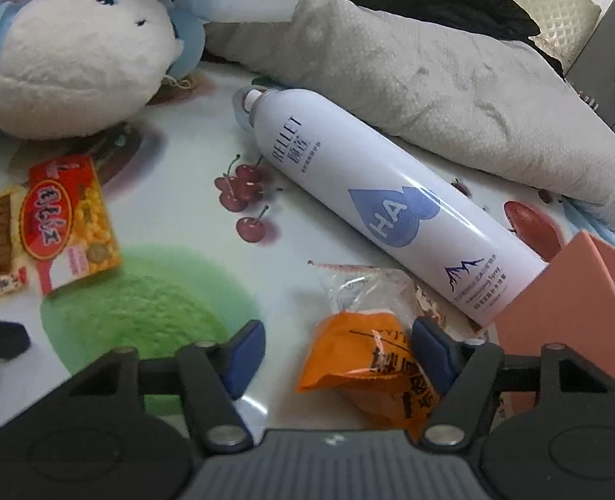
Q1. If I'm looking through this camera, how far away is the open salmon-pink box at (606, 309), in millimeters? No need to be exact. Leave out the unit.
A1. 91

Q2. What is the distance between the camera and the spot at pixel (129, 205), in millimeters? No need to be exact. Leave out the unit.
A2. 198

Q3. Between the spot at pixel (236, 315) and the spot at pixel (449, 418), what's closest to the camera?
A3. spot at pixel (449, 418)

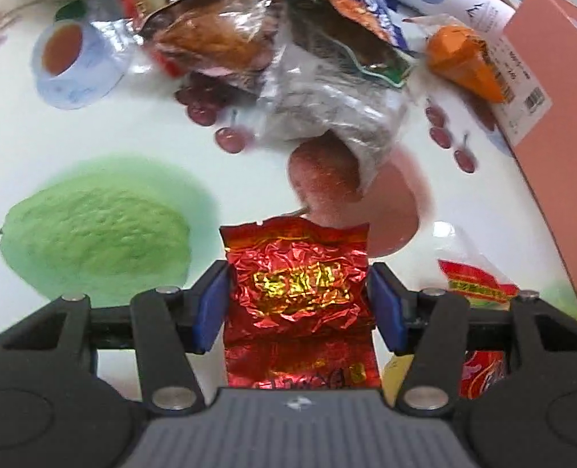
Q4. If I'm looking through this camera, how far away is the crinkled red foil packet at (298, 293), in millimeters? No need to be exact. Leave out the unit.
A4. 146

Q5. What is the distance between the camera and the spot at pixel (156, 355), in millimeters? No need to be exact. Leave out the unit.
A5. 76

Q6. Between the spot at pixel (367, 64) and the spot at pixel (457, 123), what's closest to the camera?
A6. spot at pixel (367, 64)

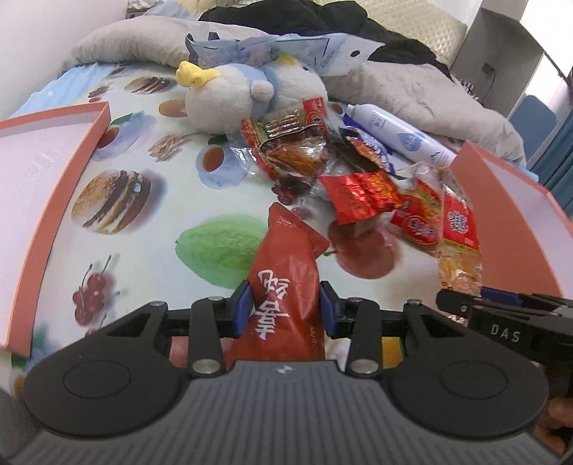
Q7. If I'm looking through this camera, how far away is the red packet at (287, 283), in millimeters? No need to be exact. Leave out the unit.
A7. 140

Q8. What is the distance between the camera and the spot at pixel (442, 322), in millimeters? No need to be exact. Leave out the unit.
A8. 78

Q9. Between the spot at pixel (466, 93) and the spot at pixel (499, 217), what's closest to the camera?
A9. spot at pixel (499, 217)

